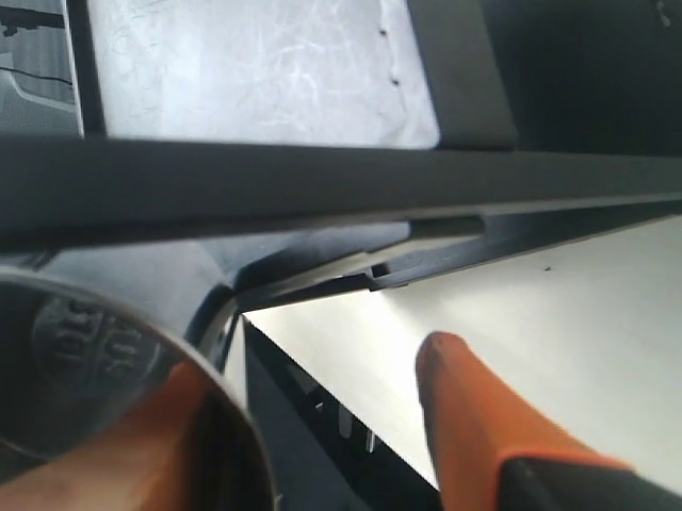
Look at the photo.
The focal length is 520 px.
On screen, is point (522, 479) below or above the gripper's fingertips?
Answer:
In the image, point (522, 479) is below the gripper's fingertips.
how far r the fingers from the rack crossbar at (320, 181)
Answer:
About 0.059 m from the rack crossbar at (320, 181).
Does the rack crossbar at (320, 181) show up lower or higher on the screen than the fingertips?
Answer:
The rack crossbar at (320, 181) is higher in the image.
